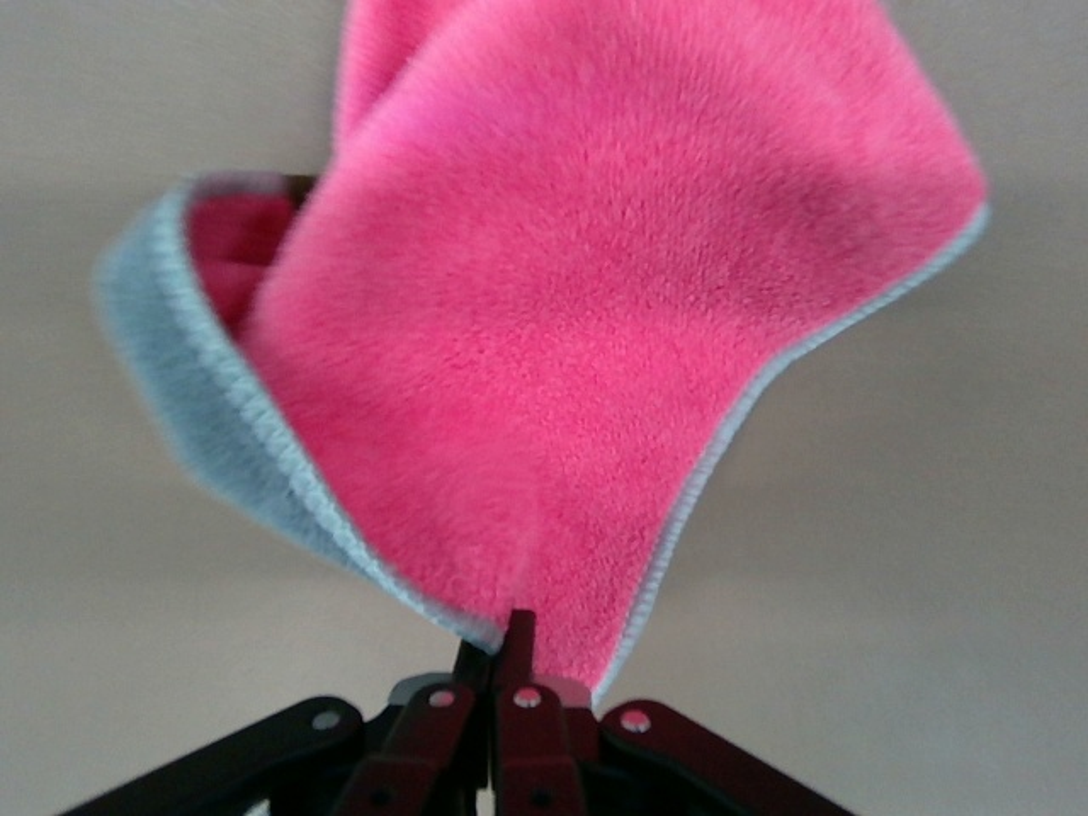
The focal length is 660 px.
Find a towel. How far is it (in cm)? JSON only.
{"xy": [470, 364], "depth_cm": 16.8}
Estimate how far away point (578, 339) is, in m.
0.17
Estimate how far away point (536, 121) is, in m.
0.15
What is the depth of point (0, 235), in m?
0.17
